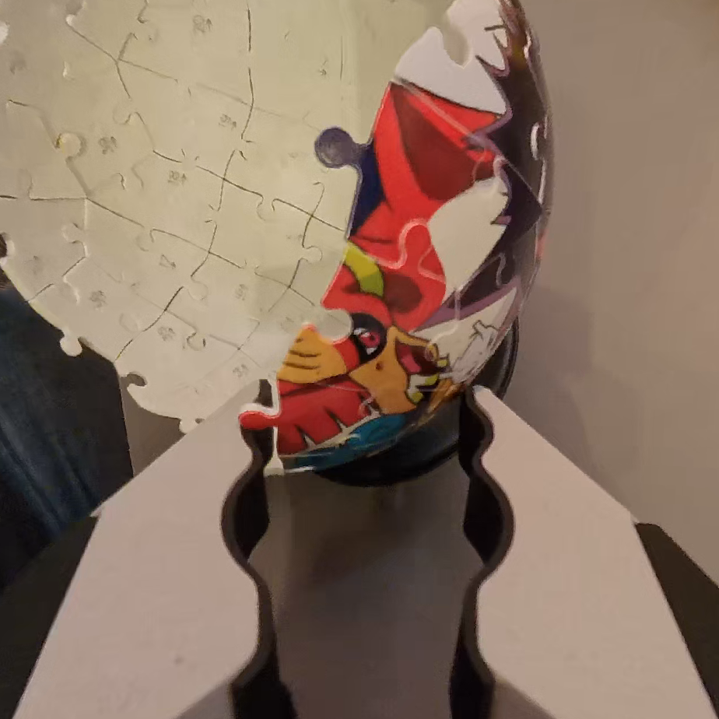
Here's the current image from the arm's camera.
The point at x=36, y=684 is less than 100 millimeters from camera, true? yes
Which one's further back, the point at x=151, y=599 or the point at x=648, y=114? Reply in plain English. For the point at x=151, y=599 versus the point at x=648, y=114, the deeper object is the point at x=648, y=114.
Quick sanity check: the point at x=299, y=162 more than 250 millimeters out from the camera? no
